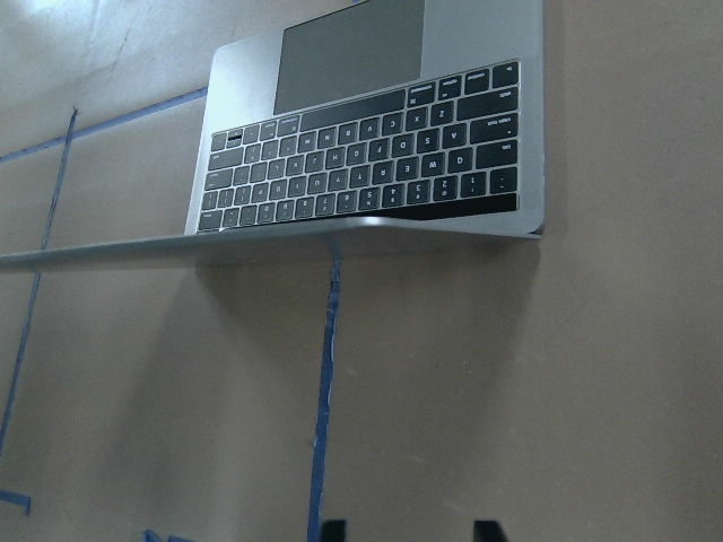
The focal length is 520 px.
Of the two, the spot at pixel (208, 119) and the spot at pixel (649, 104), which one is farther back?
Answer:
The farther one is the spot at pixel (208, 119).
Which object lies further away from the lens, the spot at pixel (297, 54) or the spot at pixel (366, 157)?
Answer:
Probably the spot at pixel (297, 54).
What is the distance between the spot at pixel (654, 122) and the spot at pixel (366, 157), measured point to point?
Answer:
18.5 cm
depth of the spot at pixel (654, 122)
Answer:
It's 29.6 cm away.
